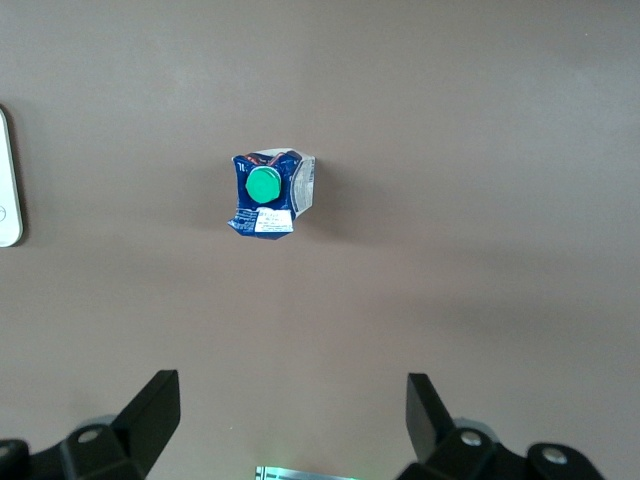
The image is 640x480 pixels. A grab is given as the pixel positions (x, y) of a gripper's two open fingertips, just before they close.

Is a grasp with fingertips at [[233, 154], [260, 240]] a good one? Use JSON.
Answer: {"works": true}

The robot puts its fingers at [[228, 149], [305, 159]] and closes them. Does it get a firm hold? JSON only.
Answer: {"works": false, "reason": "slips"}

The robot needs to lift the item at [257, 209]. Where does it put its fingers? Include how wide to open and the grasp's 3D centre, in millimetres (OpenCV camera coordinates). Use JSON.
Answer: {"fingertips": [[231, 196], [304, 198]], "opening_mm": 74, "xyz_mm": [-55, -44, 387]}

